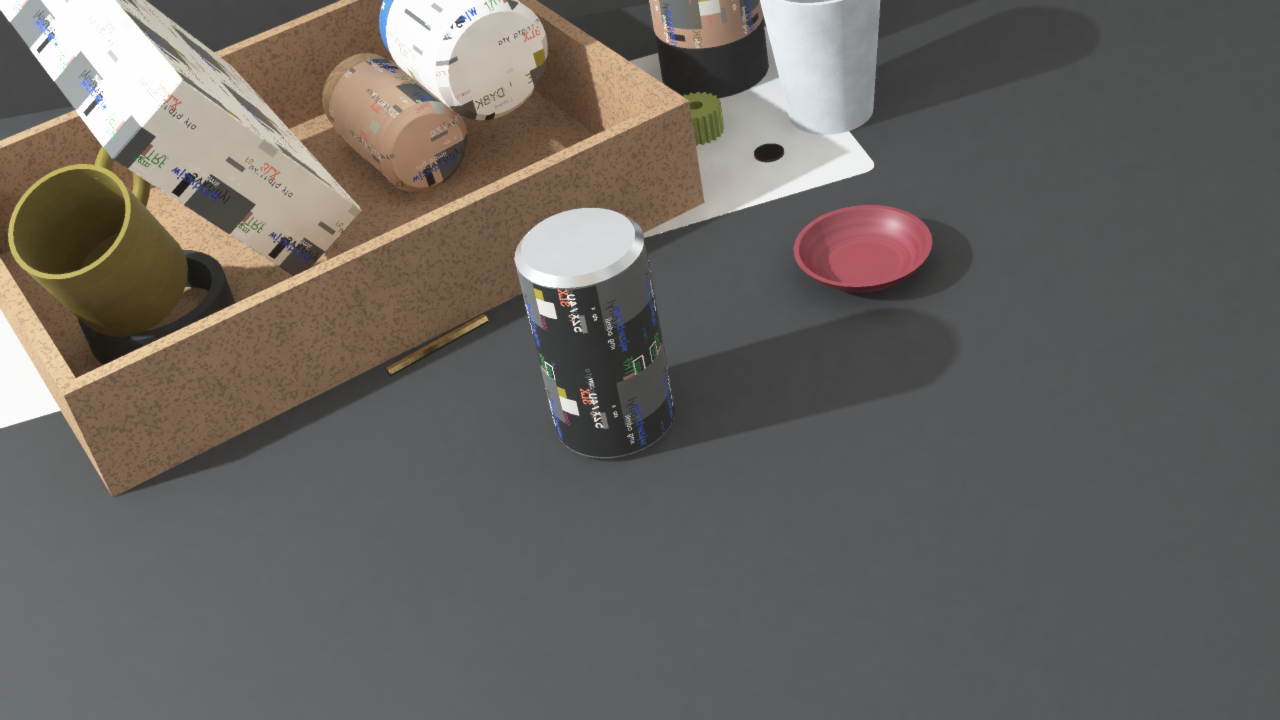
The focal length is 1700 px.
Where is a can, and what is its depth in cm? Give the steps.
Pixel: (596, 331)
Edges: (570, 210), (629, 454)
Apparent span = √((629 - 570)² + (454 - 210)²) = 251 px
Physical span ≈ 13.3 cm
Depth = focal length · physical span / apparent span = 1700 · 13.3 / 251 = 90.1 cm
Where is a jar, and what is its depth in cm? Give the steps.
Pixel: (394, 122)
Edges: (364, 157), (422, 86)
Apparent span = √((422 - 364)² + (157 - 86)²) = 92 px
Physical span ≈ 6.0 cm
Depth = focal length · physical span / apparent span = 1700 · 6.0 / 92 = 110.9 cm
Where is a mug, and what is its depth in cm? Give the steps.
Pixel: (83, 232)
Edges: (37, 182), (175, 305)
Apparent span = √((175 - 37)² + (305 - 182)²) = 185 px
Physical span ≈ 10.4 cm
Depth = focal length · physical span / apparent span = 1700 · 10.4 / 185 = 95.6 cm
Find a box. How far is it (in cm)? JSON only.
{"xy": [187, 124], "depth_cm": 92.0}
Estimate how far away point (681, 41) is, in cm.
114.9
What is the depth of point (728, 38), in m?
1.144
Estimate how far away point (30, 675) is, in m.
0.845
